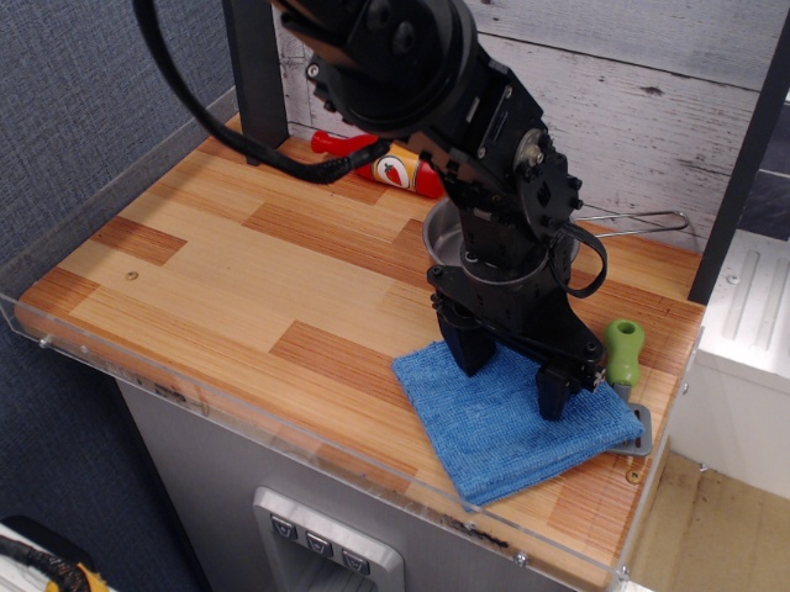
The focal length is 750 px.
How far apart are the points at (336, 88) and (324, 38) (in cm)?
3.2
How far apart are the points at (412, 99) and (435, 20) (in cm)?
2.2
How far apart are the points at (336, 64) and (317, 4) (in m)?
0.038
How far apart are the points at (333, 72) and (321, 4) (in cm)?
4.6
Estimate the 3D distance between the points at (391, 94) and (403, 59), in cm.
1.1
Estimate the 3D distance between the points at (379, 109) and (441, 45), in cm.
2.5
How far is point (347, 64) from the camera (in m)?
0.209
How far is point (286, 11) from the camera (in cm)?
19.8
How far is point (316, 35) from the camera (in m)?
0.193
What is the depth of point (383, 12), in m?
0.192
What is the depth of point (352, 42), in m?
0.188
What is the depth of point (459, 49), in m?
0.213
